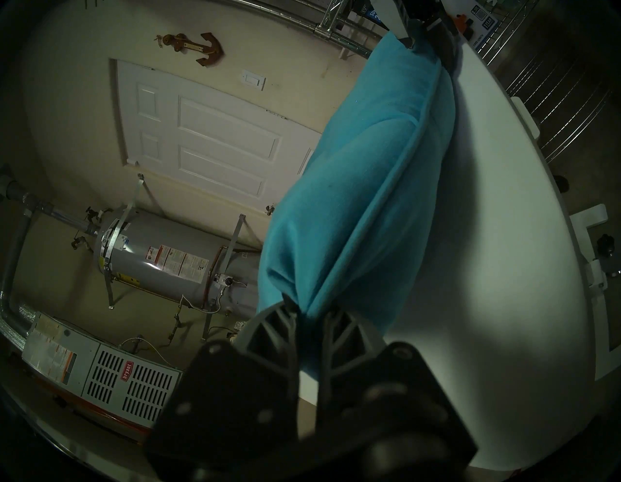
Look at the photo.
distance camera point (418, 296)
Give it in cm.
19.8 cm

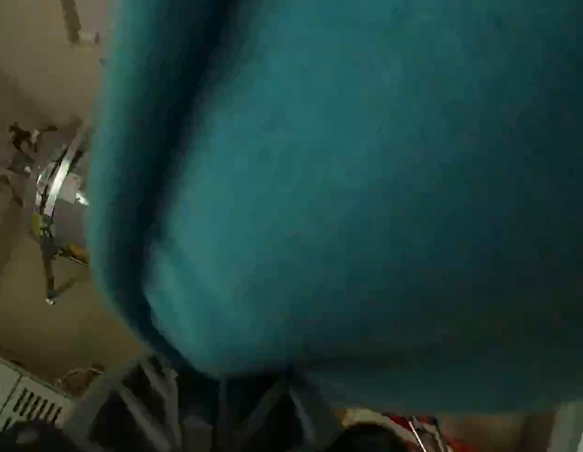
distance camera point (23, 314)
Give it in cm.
195.7 cm

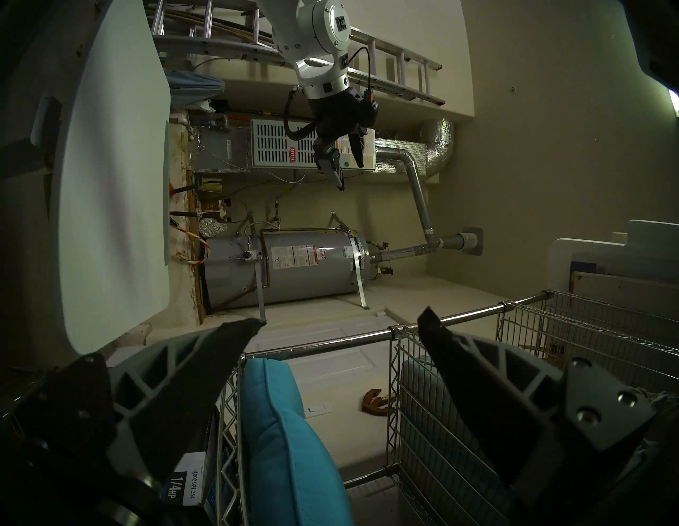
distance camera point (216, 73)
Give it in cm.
160.5 cm

